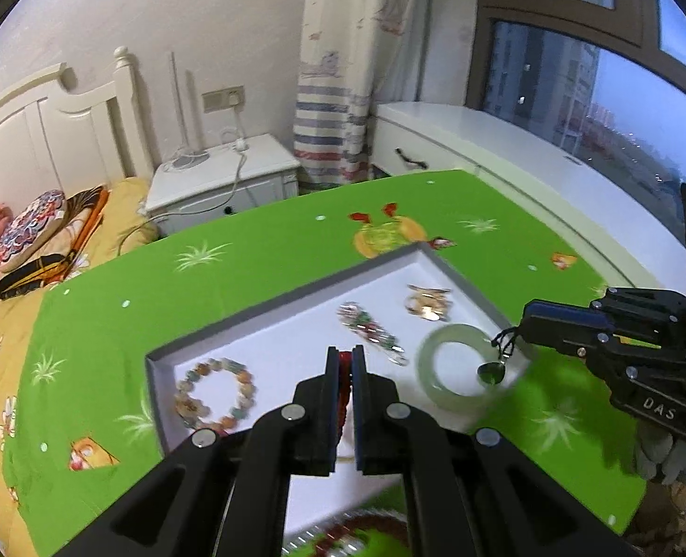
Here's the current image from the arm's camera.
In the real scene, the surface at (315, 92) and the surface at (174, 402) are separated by 96.0 cm, point to point.
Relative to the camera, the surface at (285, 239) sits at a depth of 34.8 cm.
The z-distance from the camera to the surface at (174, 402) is 18.9 cm.
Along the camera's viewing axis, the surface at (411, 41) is 62.2 cm out.
